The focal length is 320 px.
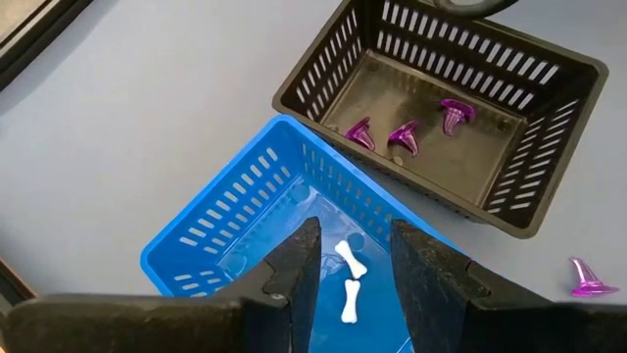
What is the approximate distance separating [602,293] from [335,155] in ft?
0.582

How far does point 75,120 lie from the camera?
26.5cm

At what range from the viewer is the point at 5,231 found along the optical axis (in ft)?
0.795

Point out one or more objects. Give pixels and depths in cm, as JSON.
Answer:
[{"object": "black basket", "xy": [549, 147], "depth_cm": 17.2}, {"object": "blue basket", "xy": [229, 231], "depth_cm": 20.6}]

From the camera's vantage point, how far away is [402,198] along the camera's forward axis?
0.216 meters

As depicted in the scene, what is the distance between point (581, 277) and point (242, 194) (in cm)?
21.0

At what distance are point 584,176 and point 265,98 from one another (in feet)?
0.753

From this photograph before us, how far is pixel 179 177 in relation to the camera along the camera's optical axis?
23.9cm

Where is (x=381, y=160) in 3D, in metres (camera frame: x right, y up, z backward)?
(0.035, 0.010, -0.170)

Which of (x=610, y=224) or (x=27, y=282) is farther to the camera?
(x=27, y=282)

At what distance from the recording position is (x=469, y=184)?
0.211 metres

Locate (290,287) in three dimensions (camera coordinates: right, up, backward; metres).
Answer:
(-0.005, -0.021, -0.062)

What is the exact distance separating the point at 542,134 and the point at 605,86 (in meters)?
0.088

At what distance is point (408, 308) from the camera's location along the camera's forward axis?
87 millimetres

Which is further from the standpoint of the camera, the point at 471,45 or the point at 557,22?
the point at 557,22

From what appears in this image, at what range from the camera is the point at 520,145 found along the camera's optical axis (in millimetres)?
205

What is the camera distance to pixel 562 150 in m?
0.159

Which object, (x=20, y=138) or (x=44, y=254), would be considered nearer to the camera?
(x=44, y=254)
